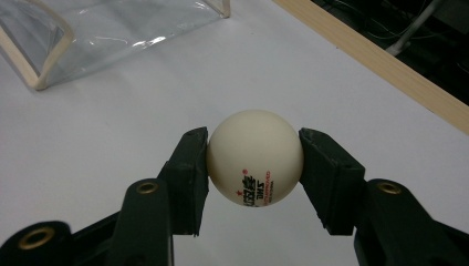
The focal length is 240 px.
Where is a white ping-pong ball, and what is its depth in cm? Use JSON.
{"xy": [254, 150], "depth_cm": 8.0}
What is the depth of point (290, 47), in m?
0.32
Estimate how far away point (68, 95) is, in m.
0.23
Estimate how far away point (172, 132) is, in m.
0.23
